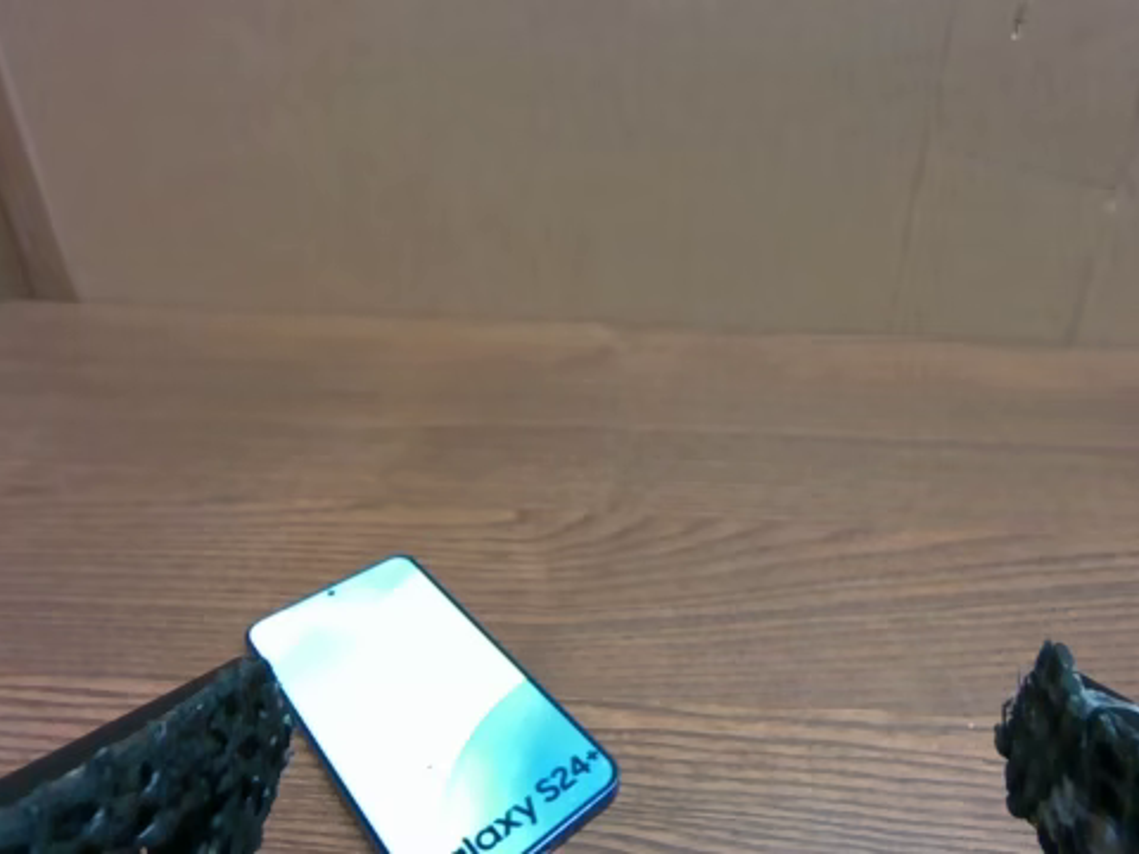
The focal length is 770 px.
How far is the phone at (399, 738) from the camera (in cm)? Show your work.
Physical size ≈ 7.2 cm
Opposite edges: (335, 779), (515, 665)
Size in pixels = sqrt((515 - 335)^2 + (779 - 665)^2) = 213 px
Depth = focal length * physical size / size in pixels = 770 * 7.2 / 213 = 26.0 cm
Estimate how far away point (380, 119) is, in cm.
55.4
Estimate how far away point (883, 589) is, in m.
0.359
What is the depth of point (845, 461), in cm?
45.5
